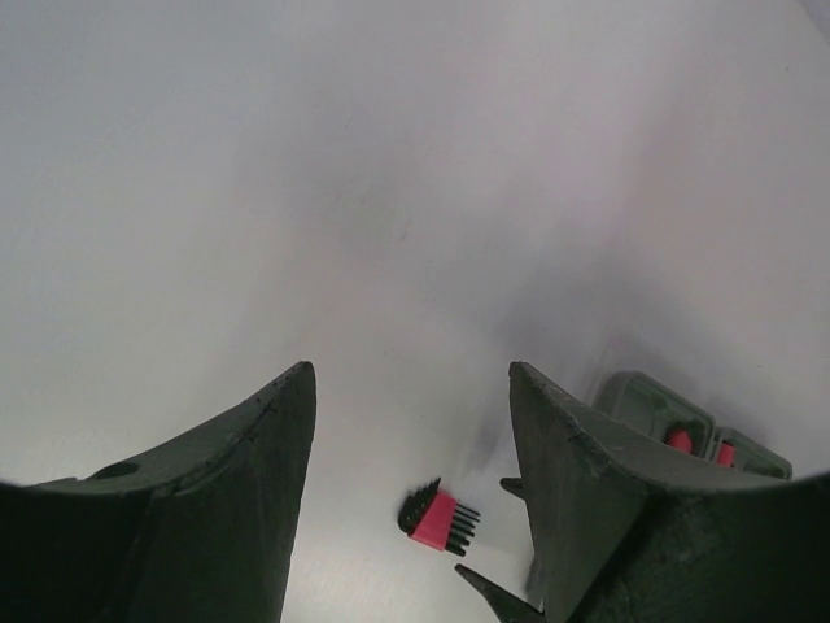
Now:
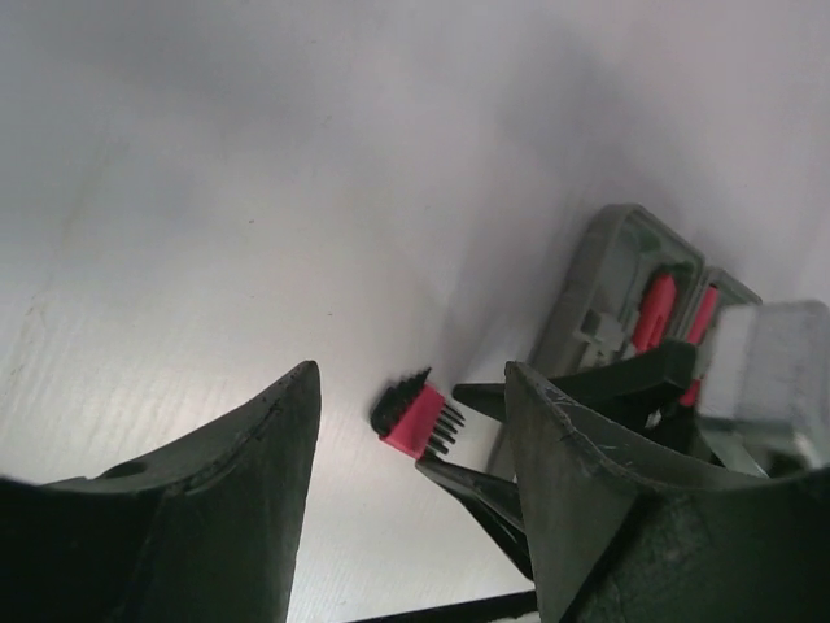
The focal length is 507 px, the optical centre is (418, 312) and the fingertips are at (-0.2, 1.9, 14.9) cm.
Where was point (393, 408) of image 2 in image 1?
[414, 511]
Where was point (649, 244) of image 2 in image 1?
[659, 404]
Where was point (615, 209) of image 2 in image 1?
[621, 374]
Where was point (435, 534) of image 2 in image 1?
out of view
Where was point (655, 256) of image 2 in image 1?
[667, 414]
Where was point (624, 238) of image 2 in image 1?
[635, 397]
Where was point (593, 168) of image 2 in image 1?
[605, 345]
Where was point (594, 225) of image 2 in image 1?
[608, 385]
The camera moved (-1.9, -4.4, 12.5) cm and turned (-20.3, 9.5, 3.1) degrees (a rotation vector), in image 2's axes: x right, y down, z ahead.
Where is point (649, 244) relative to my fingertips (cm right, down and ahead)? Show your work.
In image 1: (659, 404)
Lens distortion: small
Without the rotation = (659, 404) rotated by (20.3, -9.5, -3.1) degrees = (562, 212)
Parallax in x = 562 - 649 = -87 px
Pixels from centre = 562 - 418 = 144 px
Depth = (focal length · move right - pixels from centre · move ahead) / parallax = (507 · (-1.9) - 144 · 12.5) / (-87) = (-963.3 - 1800) / (-87) = -2763.3 / (-87) = 31.8 cm
Right of the camera = (x - centre x) · depth / focal length = (649 - 418) · 31.8 / 507 = 14.5 cm
Down from the camera = (y - centre y) · depth / focal length = (244 - 312) · 31.8 / 507 = -4.3 cm
From the fingertips = (right, down, depth) - fingertips = (14.5, -4.3, 31.8) - (-0.2, 1.9, 14.9) = (14.7, -6.2, 16.9) cm
Is that point where the fingertips would close? no
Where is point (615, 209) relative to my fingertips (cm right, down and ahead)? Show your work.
In image 1: (621, 374)
Lens distortion: small
Without the rotation = (621, 374) rotated by (20.3, -9.5, -3.1) degrees = (530, 184)
Parallax in x = 530 - 615 = -85 px
Pixels from centre = 530 - 418 = 112 px
Depth = (focal length · move right - pixels from centre · move ahead) / parallax = (507 · (-1.9) - 112 · 12.5) / (-85) = (-963.3 - 1400) / (-85) = -2363.3 / (-85) = 27.8 cm
Right of the camera = (x - centre x) · depth / focal length = (615 - 418) · 27.8 / 507 = 10.8 cm
Down from the camera = (y - centre y) · depth / focal length = (209 - 312) · 27.8 / 507 = -5.6 cm
From the fingertips = (right, down, depth) - fingertips = (10.8, -5.6, 27.8) - (-0.2, 1.9, 14.9) = (11.0, -7.5, 12.9) cm
Is that point where the fingertips would close? no
